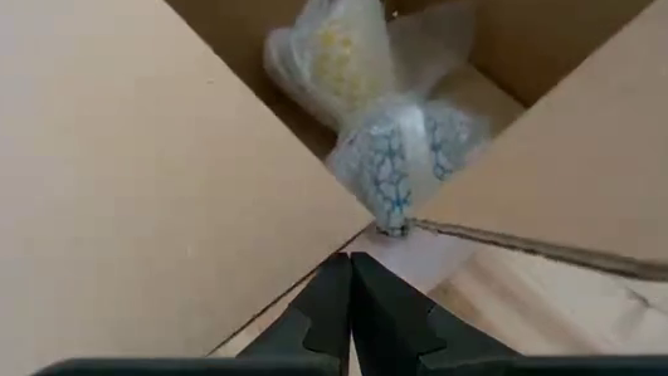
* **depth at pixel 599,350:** 31.0 cm.
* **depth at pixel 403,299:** 7.6 cm.
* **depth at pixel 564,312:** 32.5 cm.
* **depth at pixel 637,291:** 32.7 cm.
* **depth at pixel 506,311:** 33.0 cm.
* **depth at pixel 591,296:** 32.9 cm.
